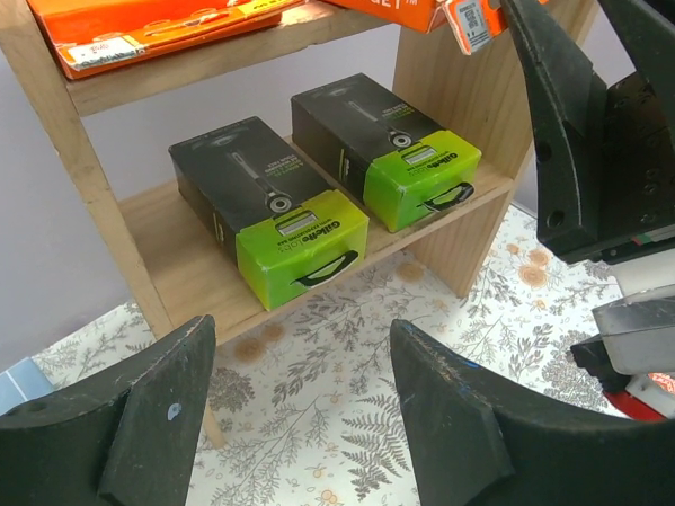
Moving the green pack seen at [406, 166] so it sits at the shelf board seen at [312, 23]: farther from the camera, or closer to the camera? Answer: Closer.
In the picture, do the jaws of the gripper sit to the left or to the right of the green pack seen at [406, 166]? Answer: Left.
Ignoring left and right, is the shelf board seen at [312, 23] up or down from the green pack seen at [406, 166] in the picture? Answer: Up.
